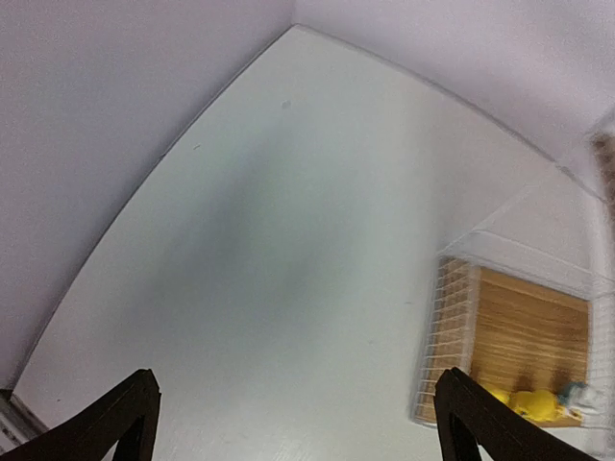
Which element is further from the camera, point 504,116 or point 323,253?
point 504,116

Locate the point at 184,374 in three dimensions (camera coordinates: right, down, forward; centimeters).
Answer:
(-11.8, 15.3, 29.9)

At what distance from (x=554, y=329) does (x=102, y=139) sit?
629 mm

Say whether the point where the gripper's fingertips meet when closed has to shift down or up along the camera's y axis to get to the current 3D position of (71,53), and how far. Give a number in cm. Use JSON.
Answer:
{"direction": "up", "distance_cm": 19.6}

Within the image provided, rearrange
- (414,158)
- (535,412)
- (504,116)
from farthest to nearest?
(504,116)
(414,158)
(535,412)

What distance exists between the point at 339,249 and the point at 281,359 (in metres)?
0.143

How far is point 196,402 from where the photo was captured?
0.945 ft

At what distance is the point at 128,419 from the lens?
2.85 inches

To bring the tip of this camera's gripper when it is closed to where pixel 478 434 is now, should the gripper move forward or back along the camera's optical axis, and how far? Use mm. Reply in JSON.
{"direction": "back", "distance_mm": 28}

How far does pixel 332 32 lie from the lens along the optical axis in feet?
1.743

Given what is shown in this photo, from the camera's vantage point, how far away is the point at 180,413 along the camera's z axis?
281 millimetres

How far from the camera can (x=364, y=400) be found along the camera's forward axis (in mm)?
309

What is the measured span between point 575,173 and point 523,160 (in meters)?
0.129

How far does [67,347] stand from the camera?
0.939 ft

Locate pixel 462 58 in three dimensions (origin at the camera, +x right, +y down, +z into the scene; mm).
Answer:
(273, -278, 450)

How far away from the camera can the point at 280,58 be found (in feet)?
1.699

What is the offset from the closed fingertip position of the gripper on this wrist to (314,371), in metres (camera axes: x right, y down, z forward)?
(0.017, 0.100, 0.225)

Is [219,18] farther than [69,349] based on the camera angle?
Yes

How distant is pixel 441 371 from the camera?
0.318 m

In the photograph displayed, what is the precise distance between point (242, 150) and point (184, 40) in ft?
0.539

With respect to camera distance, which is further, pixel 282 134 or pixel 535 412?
pixel 282 134

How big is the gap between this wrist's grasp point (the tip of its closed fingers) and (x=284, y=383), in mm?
243

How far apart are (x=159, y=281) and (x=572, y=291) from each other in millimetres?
596

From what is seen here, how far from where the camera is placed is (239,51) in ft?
1.571

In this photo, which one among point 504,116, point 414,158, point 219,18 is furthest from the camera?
point 504,116

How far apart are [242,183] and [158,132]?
0.440 ft

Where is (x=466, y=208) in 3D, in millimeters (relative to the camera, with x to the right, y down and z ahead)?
(243, -23, 432)
